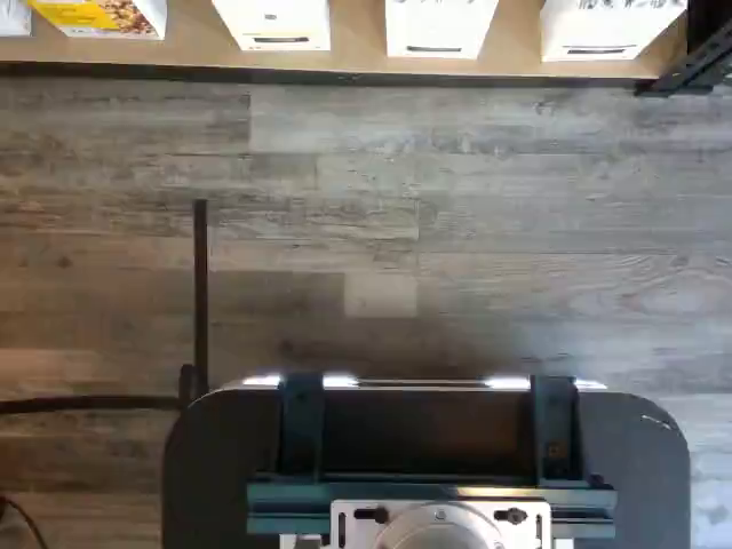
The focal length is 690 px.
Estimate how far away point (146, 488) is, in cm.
100.4
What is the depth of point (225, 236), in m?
1.002
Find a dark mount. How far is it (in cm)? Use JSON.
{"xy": [302, 429], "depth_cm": 66.0}
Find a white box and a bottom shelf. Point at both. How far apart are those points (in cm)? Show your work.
White box: pixel (276, 23), depth: about 83.6 cm
Bottom shelf: pixel (353, 55), depth: about 93.1 cm
Offset in the image plane: about 9.1 cm
Depth offset = 93.1 - 83.6 = 9.5 cm
Total distance = sqrt(offset in the image plane^2 + depth offset^2) = sqrt(9.1^2 + 9.5^2) = 13.2 cm
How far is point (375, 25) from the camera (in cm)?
93.0
